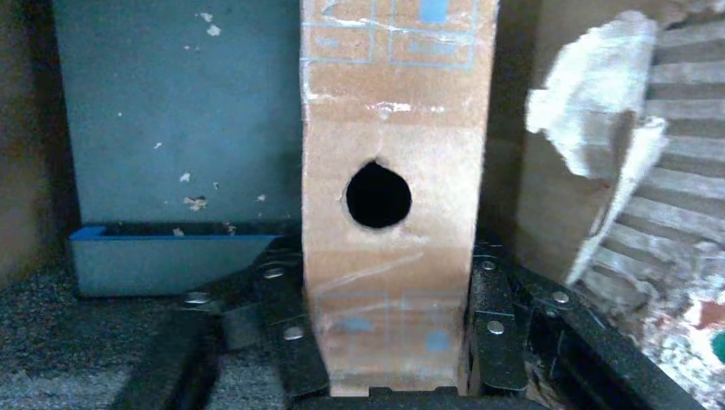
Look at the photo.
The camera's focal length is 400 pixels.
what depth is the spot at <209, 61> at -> around 22.0 centimetres
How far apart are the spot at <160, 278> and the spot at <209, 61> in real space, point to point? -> around 13.2 centimetres
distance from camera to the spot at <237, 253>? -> around 24.3 centimetres
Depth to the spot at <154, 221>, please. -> around 24.0 centimetres
